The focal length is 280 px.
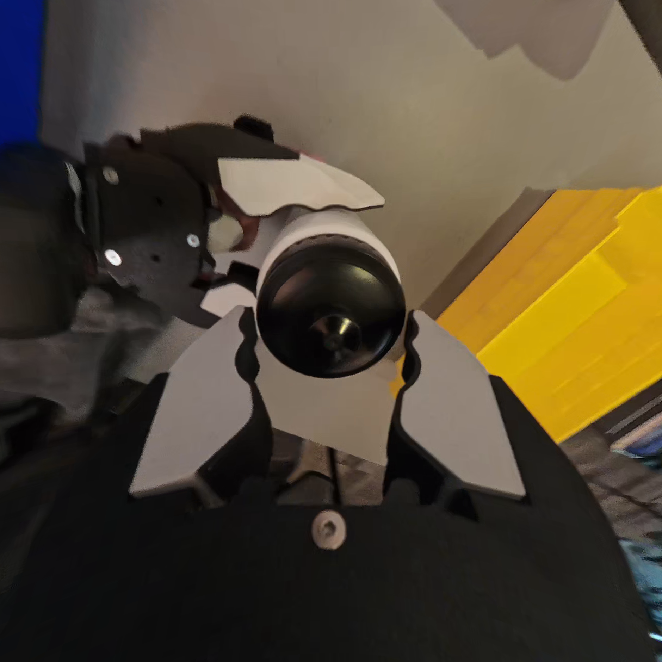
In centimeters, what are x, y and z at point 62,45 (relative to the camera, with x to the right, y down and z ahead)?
(-20.1, -21.4, 21.6)

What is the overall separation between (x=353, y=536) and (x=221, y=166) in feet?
0.524

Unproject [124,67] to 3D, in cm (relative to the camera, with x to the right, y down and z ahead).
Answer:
(-16.1, -20.6, 22.4)

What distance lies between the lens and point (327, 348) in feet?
0.398

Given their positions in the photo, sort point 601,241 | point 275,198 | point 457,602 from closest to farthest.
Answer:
1. point 457,602
2. point 275,198
3. point 601,241

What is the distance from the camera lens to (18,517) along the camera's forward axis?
0.305 meters

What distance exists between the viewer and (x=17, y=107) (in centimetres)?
20.8

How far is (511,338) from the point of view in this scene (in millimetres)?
396

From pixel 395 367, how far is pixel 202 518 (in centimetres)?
38.3

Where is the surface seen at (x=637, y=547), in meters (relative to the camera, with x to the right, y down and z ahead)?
(3.042, 2.143, 2.779)

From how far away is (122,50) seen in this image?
219 millimetres

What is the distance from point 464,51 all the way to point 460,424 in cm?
30.9

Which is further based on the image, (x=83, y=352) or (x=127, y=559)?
(x=83, y=352)

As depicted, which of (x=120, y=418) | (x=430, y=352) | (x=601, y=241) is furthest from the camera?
(x=601, y=241)

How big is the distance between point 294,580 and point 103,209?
17.1 centimetres

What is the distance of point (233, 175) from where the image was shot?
14.4 centimetres

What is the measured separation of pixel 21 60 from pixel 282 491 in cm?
59.0

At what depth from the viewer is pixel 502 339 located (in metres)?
0.396

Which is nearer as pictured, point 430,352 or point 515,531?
point 515,531

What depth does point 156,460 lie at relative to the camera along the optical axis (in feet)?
0.208

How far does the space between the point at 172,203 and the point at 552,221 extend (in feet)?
1.070

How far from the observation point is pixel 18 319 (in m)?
0.080

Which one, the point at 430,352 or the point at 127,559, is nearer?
the point at 127,559
